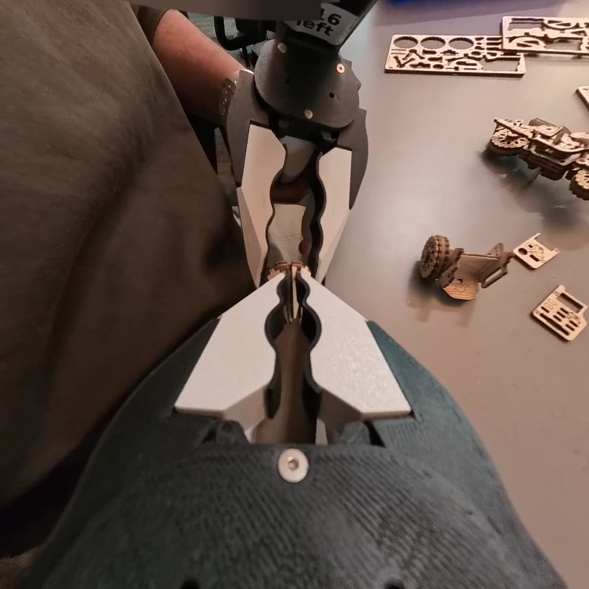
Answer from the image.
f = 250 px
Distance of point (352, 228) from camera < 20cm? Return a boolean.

False

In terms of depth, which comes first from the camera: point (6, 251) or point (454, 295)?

Point (6, 251).

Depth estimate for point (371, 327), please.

~9.1cm.

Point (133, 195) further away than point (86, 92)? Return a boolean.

True

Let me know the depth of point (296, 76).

~15.8cm.

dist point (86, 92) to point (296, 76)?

~12.7cm.

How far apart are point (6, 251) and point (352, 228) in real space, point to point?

~22.9cm.

